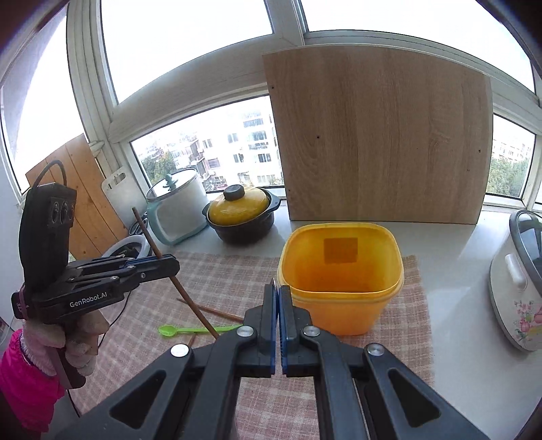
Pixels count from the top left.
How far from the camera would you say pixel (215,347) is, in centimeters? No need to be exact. 7cm
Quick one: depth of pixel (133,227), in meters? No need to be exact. 0.69m
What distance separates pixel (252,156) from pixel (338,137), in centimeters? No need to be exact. 30cm
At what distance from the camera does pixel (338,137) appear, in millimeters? 386mm
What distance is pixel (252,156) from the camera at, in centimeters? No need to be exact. 60cm
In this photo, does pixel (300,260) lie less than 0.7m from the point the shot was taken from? yep
